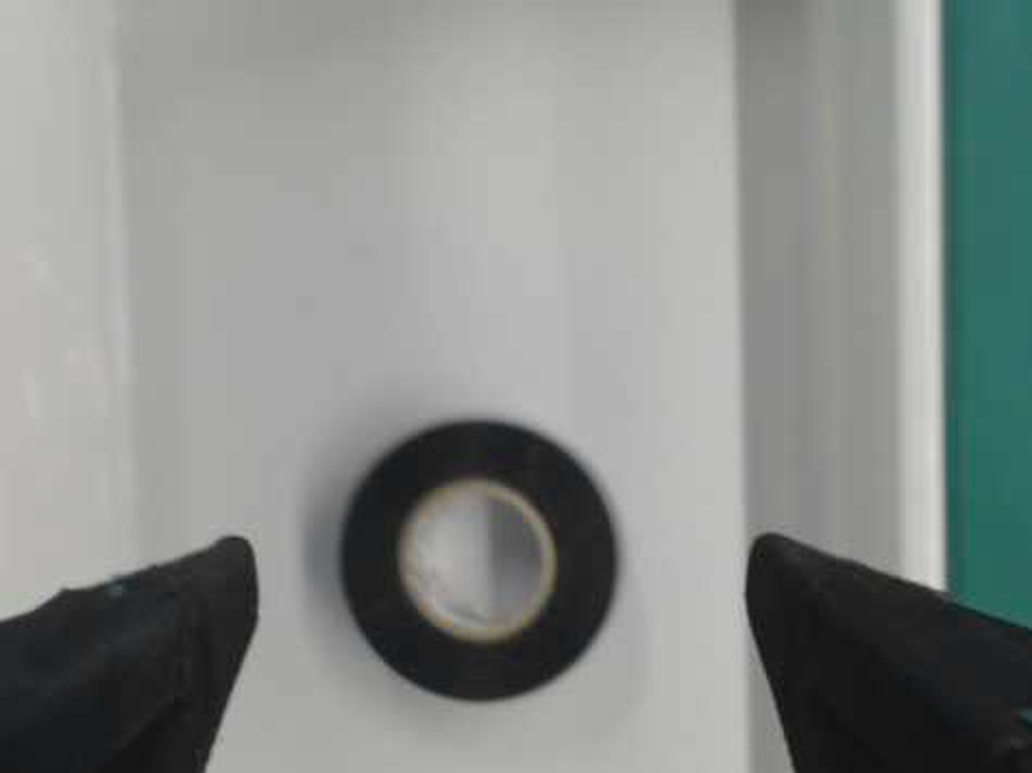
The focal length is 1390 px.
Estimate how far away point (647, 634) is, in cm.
33.4
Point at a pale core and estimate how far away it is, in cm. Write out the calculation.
Pixel: (477, 558)
Edges: (411, 591), (541, 526)
Size in the image = √((541 - 411)² + (591 - 526)²) = 145 px
Real size ≈ 3.5 cm
Distance = focal length × real size / size in the image = 1390 × 3.5 / 145 = 33.6 cm
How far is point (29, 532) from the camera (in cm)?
33.1
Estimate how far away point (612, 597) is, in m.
0.32
